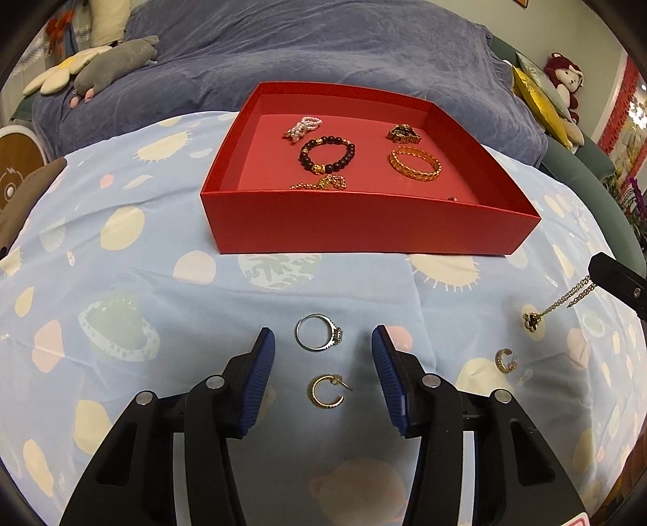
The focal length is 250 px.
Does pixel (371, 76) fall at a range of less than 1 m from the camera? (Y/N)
Y

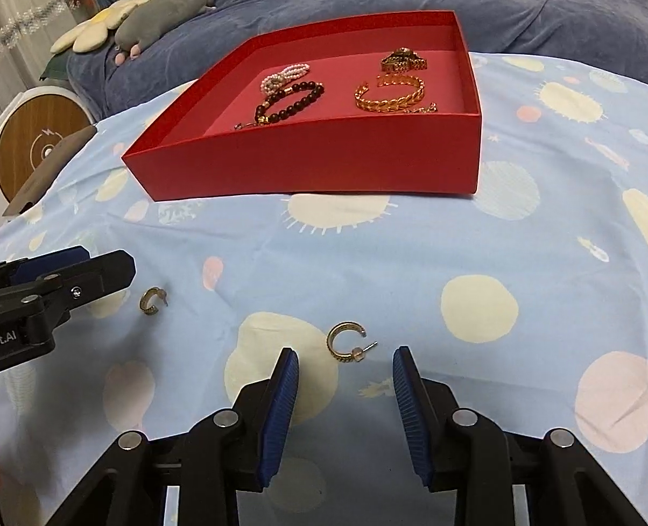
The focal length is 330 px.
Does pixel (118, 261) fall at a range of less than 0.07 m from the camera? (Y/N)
N

